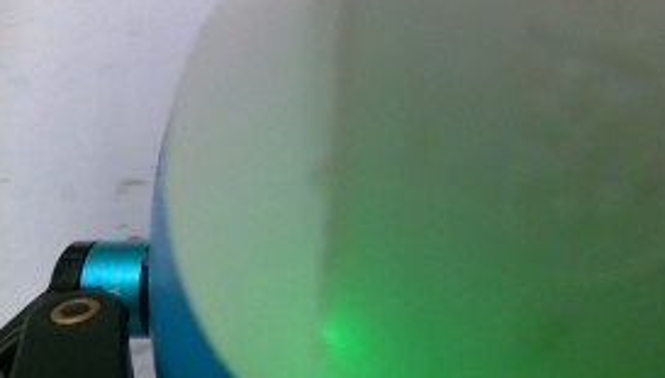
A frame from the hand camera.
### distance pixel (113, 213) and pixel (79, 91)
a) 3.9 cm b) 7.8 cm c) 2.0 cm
b

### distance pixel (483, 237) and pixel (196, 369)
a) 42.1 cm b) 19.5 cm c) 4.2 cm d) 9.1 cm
c

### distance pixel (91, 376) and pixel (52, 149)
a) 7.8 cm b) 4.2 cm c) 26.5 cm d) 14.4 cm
c

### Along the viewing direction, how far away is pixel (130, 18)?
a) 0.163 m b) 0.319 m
b

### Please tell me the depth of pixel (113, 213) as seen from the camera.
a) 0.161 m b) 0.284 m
b

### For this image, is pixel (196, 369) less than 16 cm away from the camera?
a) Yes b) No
a

